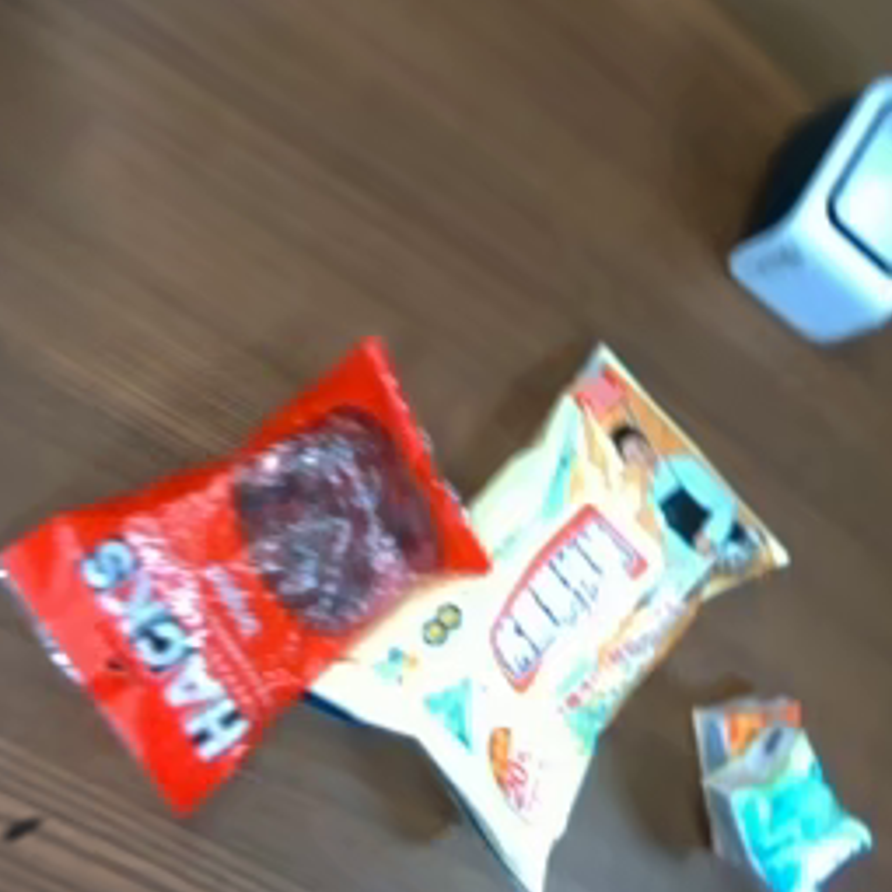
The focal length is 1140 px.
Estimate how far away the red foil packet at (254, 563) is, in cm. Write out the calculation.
Physical size ≈ 15.5 cm
Endpoints: (87, 687), (426, 438)
Size in pixels = sqrt((426 - 87)^2 + (687 - 438)^2) = 421 px
Distance = focal length * physical size / size in pixels = 1140 * 15.5 / 421 = 42.0 cm
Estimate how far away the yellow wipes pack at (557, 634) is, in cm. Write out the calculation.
Physical size ≈ 18.5 cm
Endpoints: (443, 770), (705, 460)
Size in pixels = sqrt((705 - 443)^2 + (770 - 460)^2) = 406 px
Distance = focal length * physical size / size in pixels = 1140 * 18.5 / 406 = 51.9 cm
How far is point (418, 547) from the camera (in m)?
0.453
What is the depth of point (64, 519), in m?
0.411
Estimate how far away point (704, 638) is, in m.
0.579
